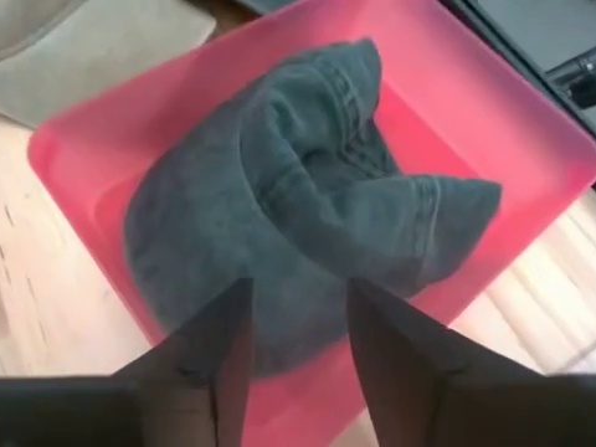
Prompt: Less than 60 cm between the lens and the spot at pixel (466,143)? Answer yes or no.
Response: Yes

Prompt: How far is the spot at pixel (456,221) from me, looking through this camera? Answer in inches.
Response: 8.4

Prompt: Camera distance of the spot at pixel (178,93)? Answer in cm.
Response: 21.8

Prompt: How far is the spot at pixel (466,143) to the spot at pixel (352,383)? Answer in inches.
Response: 7.3

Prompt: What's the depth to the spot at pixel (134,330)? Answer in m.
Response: 0.213

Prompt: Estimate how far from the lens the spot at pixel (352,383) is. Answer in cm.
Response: 22.2

